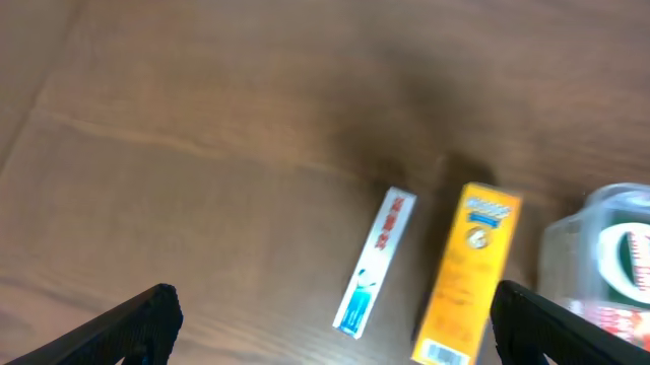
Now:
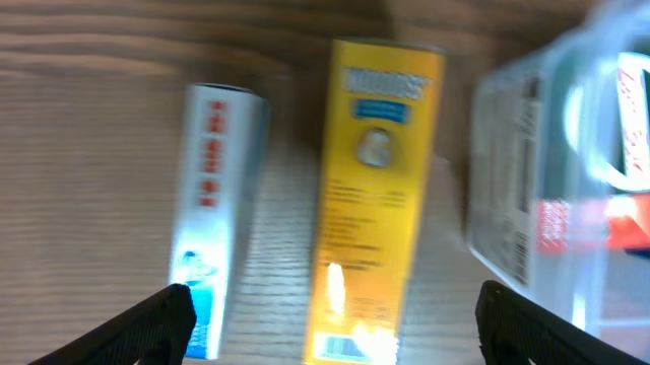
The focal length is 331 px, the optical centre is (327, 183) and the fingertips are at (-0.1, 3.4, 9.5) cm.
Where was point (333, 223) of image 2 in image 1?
[446, 273]
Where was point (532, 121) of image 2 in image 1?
[572, 245]
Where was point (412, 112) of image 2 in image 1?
[501, 222]
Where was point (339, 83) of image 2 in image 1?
[464, 202]
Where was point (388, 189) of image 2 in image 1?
[481, 261]
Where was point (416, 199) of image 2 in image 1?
[498, 270]
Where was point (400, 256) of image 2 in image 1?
[484, 301]
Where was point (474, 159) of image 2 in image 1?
[541, 270]
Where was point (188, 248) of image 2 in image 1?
[363, 267]
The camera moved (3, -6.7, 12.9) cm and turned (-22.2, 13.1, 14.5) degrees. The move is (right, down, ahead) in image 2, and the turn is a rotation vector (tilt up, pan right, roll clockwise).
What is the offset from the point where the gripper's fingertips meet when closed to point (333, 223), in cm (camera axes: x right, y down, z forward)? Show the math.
Same point in image 1: (446, 273)
Lens distortion: small
Without the rotation = (446, 273) rotated by (22.2, -13.1, -14.5) degrees = (366, 121)
Disparity in y = 121 − 223 = -102 px
Pixels from centre = 121 − 183 = -62 px
Depth = (focal length × move down − pixels from centre × move ahead) ÷ disparity = (331 × (-6.7) − (-62) × 12.9) ÷ (-102) = (-2217.7 − (-799.8)) ÷ (-102) = -1417.9 ÷ (-102) = 13.9 cm
Right of the camera = (x − centre x) × depth ÷ focal length = (333 − 327) × 13.9 ÷ 331 = 0.3 cm
Down from the camera = (y − centre y) × depth ÷ focal length = (223 − 183) × 13.9 ÷ 331 = 1.7 cm
Offset = (right, down, depth) − fingertips = (0.3, 1.7, 13.9) − (-0.1, 3.4, 9.5) = (0.4, -1.7, 4.4) cm
Is that point where the fingertips would close? no
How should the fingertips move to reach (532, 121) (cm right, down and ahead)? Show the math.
Same point in image 1: (572, 245)
Lens distortion: small
Without the rotation = (572, 245) rotated by (22.2, -13.1, -14.5) degrees = (468, 67)
Disparity in x = 468 − 532 = -64 px
Pixels from centre = 468 − 327 = 141 px
Depth = (focal length × move right − pixels from centre × move ahead) ÷ disparity = (331 × 3 − 141 × 12.9) ÷ (-64) = (993 − 1818.9) ÷ (-64) = -825.9 ÷ (-64) = 12.9 cm
Right of the camera = (x − centre x) × depth ÷ focal length = (532 − 327) × 12.9 ÷ 331 = 8.0 cm
Down from the camera = (y − centre y) × depth ÷ focal length = (121 − 183) × 12.9 ÷ 331 = -2.4 cm
Offset = (right, down, depth) − fingertips = (8.0, -2.4, 12.9) − (-0.1, 3.4, 9.5) = (8.1, -5.8, 3.4) cm
Is that point where the fingertips would close? no
